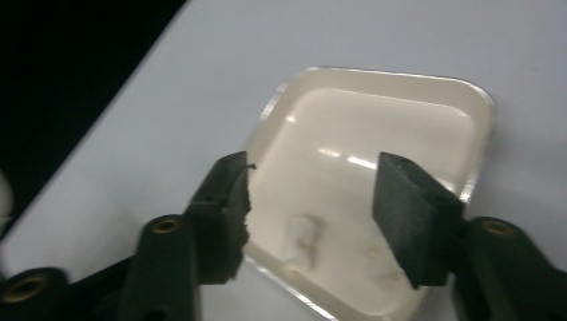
**Question:** So how far is the spot at (272, 86) from the spot at (363, 234) (millimetres)?
**Answer:** ~166 mm

**Question:** So how far is the spot at (194, 118) from the spot at (270, 158) (millimetres)?
**Answer:** ~127 mm

**Question:** So how far is the spot at (62, 47) from the spot at (526, 79) (millimetres)?
**Answer:** ~699 mm

**Question:** Let me know the depth of the spot at (272, 86). Report lengths in millimetres.
**Answer:** ~277 mm

**Question:** Can you tell me whether the spot at (206, 305) or the spot at (363, 234) is closer to the camera?
**Answer:** the spot at (363, 234)

**Question:** Compare the depth of the spot at (270, 158) and the spot at (62, 47). Which is farther?
**Answer:** the spot at (62, 47)

